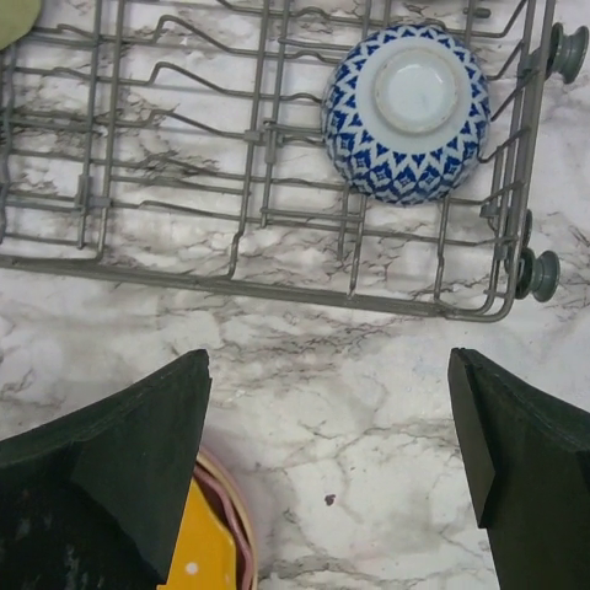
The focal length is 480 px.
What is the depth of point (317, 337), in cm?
35.7
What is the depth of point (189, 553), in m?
0.32
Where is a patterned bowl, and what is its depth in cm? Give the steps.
Location: (405, 101)
Endpoints: (321, 114), (488, 114)
Size in the image = 488 − 321 = 167 px
Physical size ≈ 10.5 cm
Distance = focal length × physical size / size in the image = 480 × 10.5 / 167 = 30.2 cm
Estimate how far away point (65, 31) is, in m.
0.34
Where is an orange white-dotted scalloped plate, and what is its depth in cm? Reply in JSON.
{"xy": [205, 553], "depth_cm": 32.0}
